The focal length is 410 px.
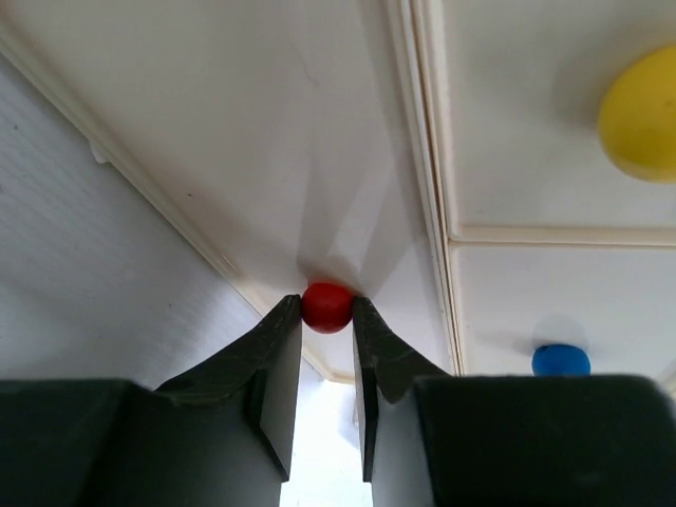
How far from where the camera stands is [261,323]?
0.368 feet

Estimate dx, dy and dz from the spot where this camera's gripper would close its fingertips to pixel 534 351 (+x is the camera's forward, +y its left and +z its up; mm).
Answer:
(3, -78, -18)

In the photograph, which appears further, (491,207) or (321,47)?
(491,207)

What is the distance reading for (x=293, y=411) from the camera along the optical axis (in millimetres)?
122

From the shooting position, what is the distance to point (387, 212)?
0.10 m

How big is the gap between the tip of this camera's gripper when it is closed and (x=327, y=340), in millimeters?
52

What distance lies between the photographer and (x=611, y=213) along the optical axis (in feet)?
0.27

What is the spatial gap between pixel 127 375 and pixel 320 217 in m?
0.07

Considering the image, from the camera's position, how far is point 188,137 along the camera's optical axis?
0.09 m

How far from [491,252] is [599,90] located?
0.05m

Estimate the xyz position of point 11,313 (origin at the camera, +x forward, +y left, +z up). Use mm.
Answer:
(84, 68, -11)

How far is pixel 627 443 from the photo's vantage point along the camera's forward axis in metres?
0.03

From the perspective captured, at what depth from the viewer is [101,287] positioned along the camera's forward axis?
4.09 inches

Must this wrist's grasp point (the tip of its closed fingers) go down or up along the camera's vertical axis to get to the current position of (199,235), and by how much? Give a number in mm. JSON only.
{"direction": "up", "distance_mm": 24}

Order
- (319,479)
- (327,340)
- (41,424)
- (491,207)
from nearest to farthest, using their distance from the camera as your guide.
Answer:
(41,424), (491,207), (327,340), (319,479)

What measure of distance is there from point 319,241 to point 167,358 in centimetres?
5.9

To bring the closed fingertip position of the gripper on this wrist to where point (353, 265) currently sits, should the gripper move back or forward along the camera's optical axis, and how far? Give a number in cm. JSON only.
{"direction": "back", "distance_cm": 2.2}

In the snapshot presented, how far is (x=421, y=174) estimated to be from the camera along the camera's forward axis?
8.6 centimetres

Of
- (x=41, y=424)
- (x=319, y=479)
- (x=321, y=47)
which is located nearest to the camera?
(x=41, y=424)

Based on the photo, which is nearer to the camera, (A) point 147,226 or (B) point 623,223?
(B) point 623,223

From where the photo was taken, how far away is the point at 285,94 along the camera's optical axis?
76mm

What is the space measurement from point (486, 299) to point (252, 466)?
8.5 cm

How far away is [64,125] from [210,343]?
0.267ft

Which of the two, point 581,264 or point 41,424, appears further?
point 581,264

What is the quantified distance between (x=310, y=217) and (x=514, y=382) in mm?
82

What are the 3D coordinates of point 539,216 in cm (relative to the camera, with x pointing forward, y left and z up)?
(8.9, -4.3, 0.9)

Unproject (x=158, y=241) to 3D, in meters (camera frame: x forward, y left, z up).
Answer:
(0.121, 0.053, 0.005)
